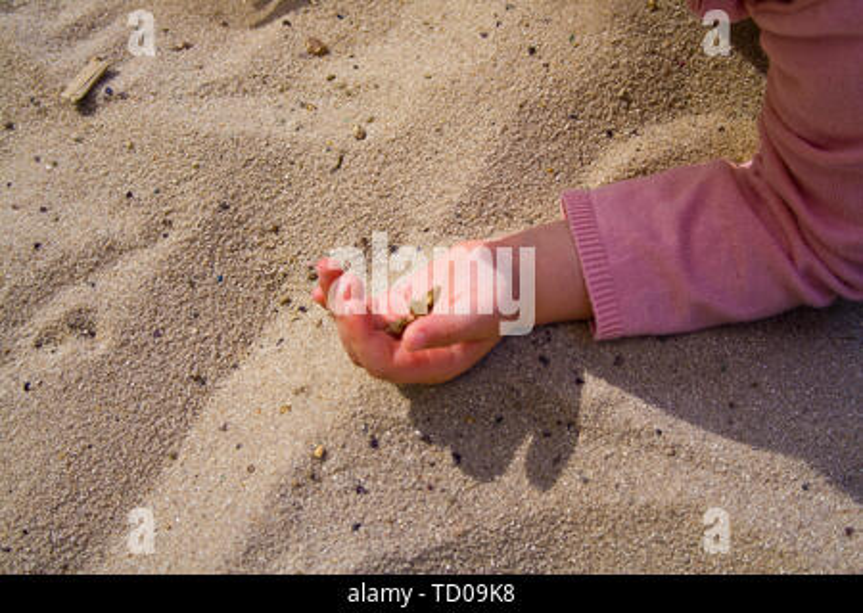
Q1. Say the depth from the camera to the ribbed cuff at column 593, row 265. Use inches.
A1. 14.7 in

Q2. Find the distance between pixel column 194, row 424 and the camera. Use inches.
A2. 14.8 in

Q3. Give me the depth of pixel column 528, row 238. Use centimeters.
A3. 38.3 cm

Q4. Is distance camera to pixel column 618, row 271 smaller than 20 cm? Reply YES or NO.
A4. NO

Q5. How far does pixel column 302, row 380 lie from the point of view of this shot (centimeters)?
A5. 38.0 cm

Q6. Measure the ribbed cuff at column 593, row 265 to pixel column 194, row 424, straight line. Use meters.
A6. 0.181 m

